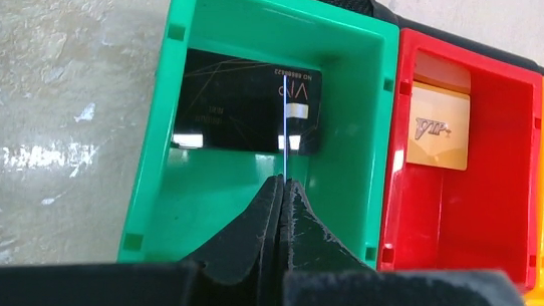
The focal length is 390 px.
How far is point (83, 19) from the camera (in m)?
0.225
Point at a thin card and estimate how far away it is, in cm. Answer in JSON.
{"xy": [277, 120], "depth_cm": 23.6}
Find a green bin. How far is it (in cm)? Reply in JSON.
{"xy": [349, 170], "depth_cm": 22.0}
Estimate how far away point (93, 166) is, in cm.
22.0
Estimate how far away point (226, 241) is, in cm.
8.7
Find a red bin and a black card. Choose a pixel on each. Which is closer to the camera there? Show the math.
Red bin: pixel (450, 221), depth ≈ 30.4 cm
Black card: pixel (230, 104), depth ≈ 22.5 cm
Depths: 22.5 < 30.4
Closer: black card
